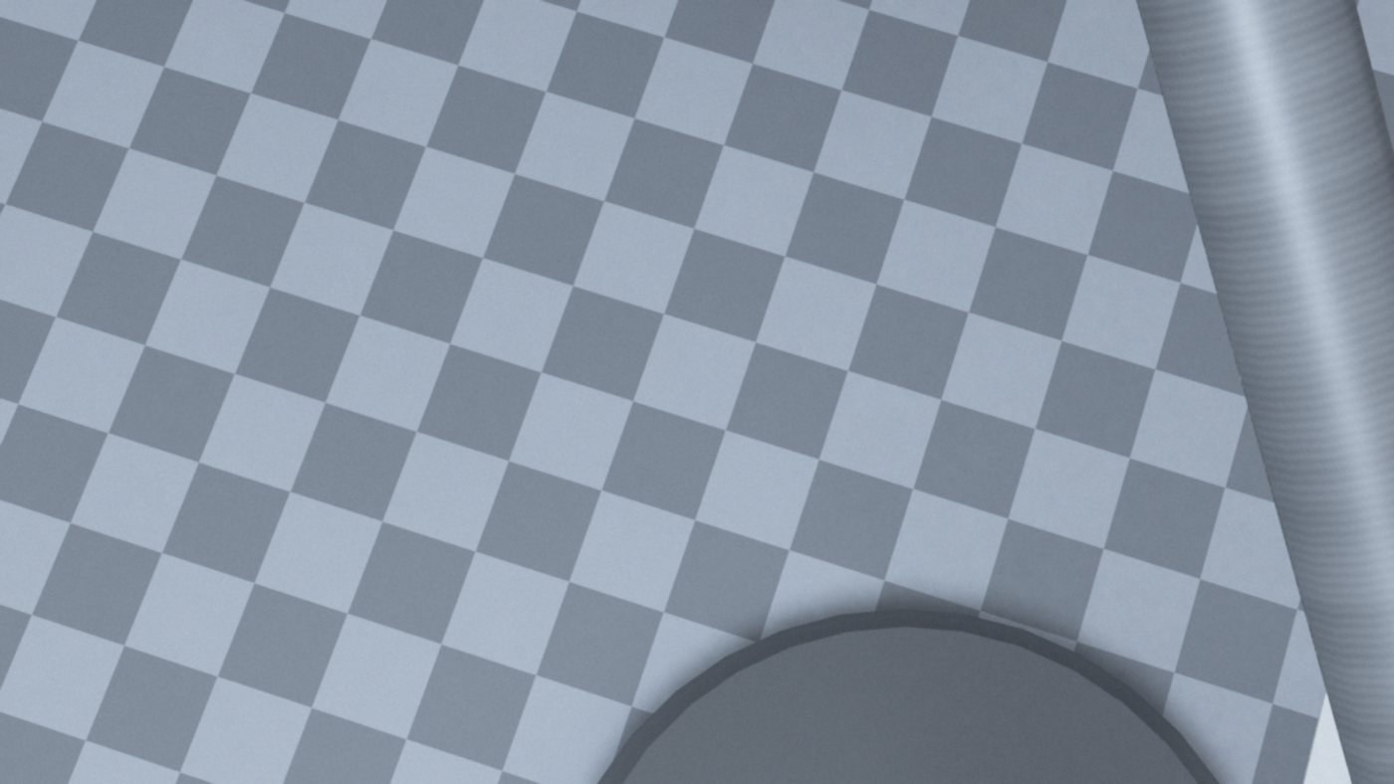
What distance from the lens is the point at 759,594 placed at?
538 mm

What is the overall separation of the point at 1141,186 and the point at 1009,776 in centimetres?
14.6

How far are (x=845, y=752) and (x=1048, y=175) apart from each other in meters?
0.148

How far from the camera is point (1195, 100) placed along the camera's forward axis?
14.0cm

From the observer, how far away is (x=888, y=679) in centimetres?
51.2

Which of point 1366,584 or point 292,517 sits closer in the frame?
point 1366,584

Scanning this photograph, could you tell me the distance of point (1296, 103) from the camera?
13.8cm

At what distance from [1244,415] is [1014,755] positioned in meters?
0.100

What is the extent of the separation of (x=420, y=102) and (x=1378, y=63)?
0.225 meters

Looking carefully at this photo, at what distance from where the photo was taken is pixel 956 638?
515mm

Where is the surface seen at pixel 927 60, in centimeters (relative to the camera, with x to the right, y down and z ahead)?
(5.4, -7.8, 57.7)

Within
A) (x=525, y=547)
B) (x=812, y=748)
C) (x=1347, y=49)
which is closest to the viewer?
(x=1347, y=49)

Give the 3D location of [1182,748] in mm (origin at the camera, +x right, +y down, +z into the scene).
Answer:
(101, 74, 510)

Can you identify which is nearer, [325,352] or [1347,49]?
[1347,49]

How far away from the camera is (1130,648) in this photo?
534 mm

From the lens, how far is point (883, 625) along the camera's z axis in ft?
1.695

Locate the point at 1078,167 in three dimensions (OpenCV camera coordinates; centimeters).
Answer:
(8.9, -5.2, 56.8)

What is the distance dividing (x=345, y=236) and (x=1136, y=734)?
0.211 meters

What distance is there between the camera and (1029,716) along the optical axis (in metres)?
0.510

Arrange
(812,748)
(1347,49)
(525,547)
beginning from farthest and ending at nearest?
(525,547) > (812,748) > (1347,49)

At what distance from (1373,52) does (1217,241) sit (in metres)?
0.458

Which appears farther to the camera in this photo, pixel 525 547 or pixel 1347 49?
pixel 525 547

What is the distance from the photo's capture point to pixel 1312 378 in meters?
0.142
